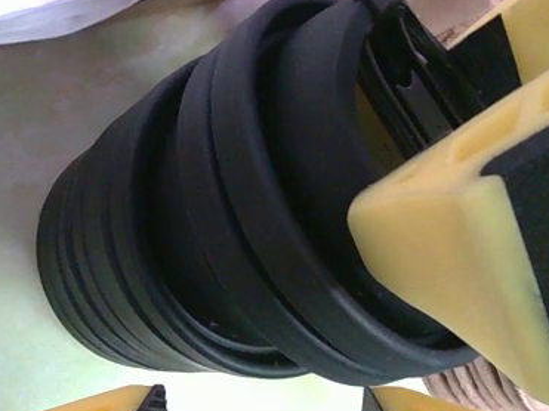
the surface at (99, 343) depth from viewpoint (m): 0.176
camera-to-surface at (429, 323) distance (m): 0.110
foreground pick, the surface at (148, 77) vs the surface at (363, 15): surface at (363, 15)
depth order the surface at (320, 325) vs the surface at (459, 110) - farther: surface at (459, 110)
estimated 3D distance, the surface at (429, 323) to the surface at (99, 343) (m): 0.107
